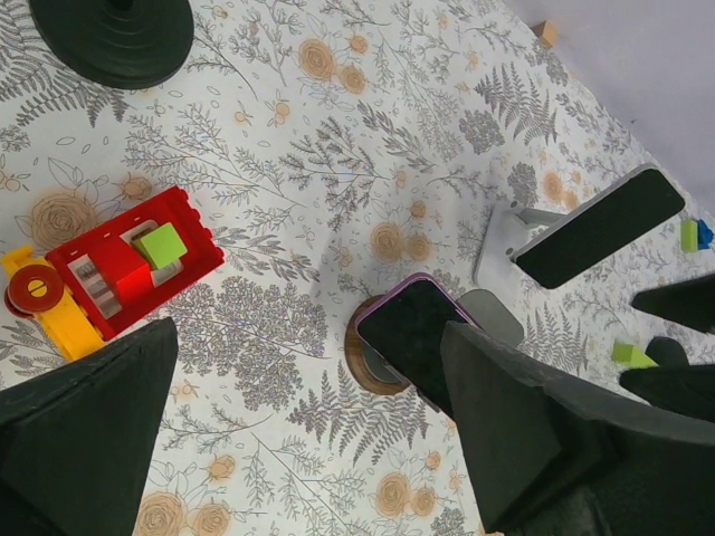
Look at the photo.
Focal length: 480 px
Question: A point further along the ray from the green block at (161, 246) past the phone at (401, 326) lies on which side of the phone, right or left?
Answer: Right.

Question: Which way, left or right in the image, would the green block at (161, 246) be shoved if the phone were pushed straight into it?
Answer: Left.

